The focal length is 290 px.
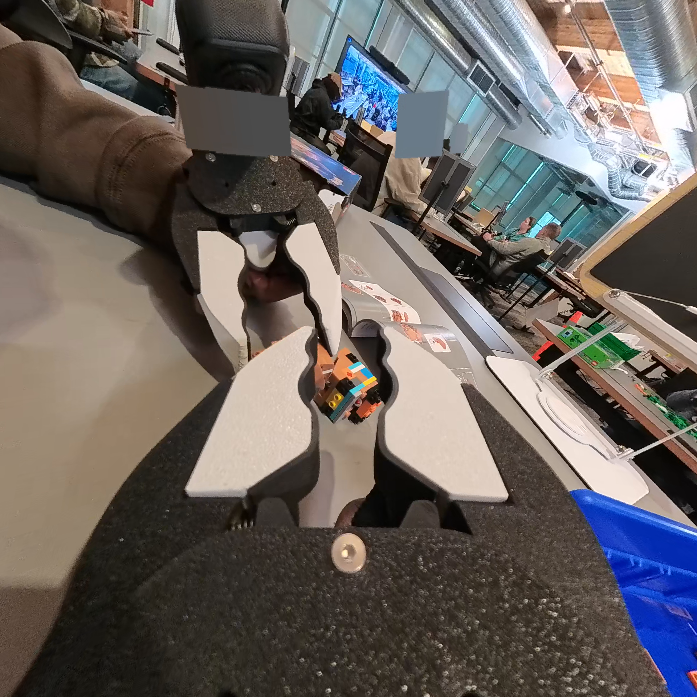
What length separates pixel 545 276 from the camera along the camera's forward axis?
11.511 feet

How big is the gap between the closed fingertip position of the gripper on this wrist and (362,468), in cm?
10.4

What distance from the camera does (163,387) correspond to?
171mm

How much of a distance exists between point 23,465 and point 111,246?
181 mm

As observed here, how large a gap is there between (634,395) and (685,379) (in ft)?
2.788

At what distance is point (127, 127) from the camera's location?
0.742 ft

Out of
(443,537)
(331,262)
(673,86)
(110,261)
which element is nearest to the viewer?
(443,537)

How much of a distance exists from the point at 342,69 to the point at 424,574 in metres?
6.521

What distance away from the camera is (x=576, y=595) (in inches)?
1.93

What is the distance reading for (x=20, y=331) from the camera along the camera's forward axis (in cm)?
15.6

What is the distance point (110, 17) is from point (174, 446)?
2.064 m

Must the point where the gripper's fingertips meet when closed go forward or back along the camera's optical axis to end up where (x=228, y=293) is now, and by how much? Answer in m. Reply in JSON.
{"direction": "forward", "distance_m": 0.031}

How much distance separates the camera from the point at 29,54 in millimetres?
206

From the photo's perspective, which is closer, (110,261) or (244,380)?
(244,380)

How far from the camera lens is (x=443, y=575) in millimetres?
47

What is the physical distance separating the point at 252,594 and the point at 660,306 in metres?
0.536

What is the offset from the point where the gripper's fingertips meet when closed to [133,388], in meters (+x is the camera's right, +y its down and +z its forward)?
(-0.119, 0.031, 0.018)

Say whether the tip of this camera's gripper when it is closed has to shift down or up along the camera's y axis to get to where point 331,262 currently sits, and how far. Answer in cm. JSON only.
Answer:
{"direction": "up", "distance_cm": 5.1}

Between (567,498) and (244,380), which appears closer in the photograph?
(567,498)

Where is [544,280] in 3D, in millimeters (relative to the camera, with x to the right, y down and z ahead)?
(2463, -851, 3678)

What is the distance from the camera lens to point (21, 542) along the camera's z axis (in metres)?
0.105

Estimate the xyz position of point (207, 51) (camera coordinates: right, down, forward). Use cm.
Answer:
(-5.7, -12.0, 11.8)

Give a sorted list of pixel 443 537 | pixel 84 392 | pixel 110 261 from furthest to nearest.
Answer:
pixel 110 261 → pixel 84 392 → pixel 443 537

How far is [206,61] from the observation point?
12.3 centimetres

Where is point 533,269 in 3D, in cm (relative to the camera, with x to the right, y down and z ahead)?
(229.4, -97.9, 362.7)

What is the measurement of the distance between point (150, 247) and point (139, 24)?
10.729 ft
